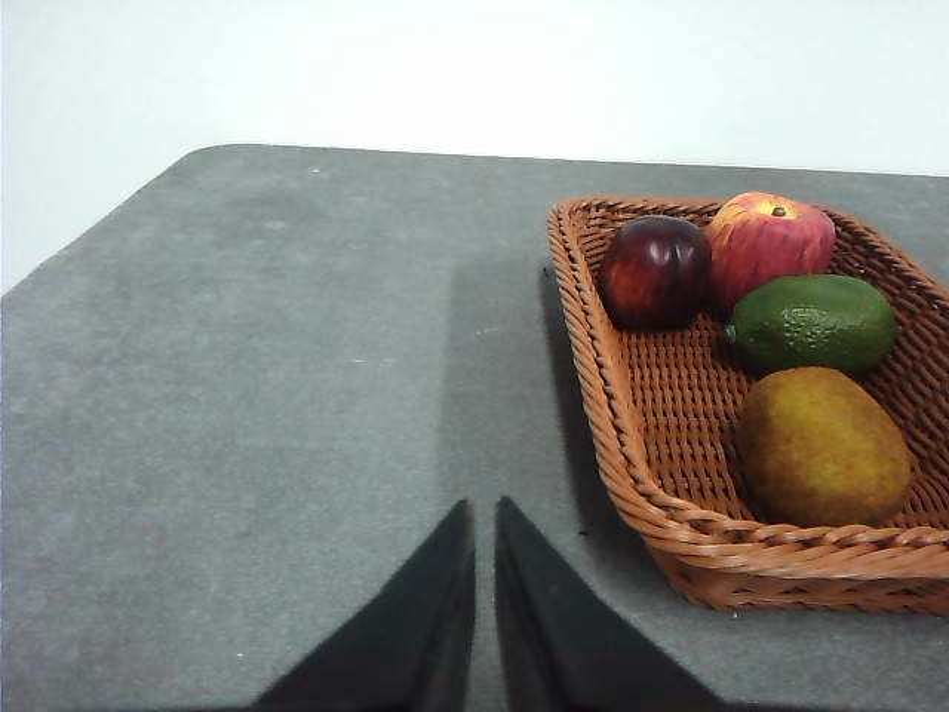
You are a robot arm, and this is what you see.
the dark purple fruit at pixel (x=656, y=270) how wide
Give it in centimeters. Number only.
6.0
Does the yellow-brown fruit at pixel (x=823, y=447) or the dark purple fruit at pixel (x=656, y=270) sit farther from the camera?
dark purple fruit
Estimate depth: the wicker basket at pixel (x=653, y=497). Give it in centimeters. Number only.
20.6
